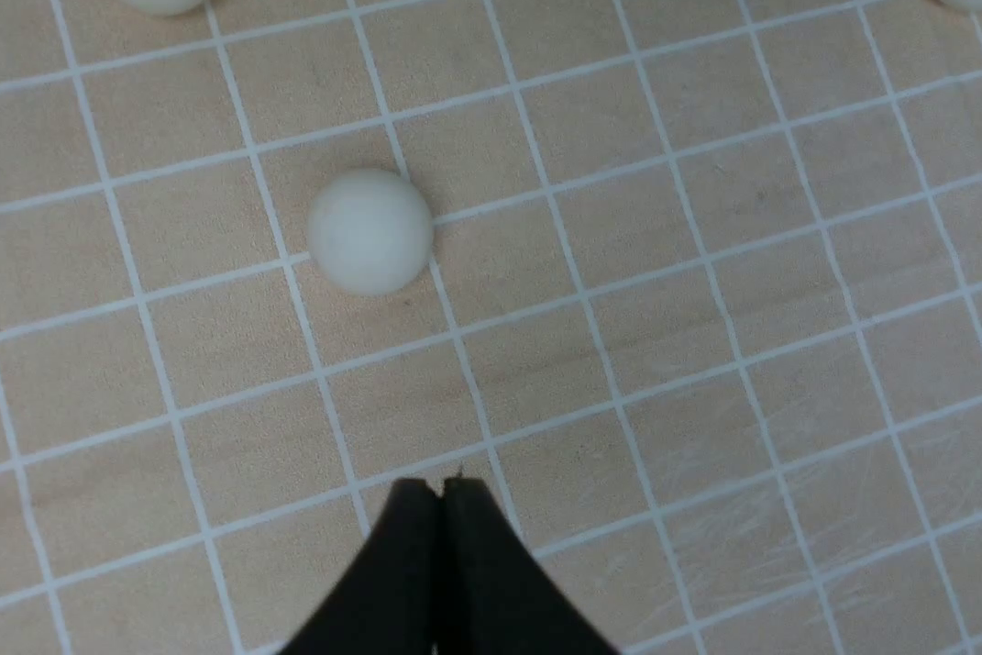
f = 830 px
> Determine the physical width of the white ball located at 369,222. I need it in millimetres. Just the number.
38
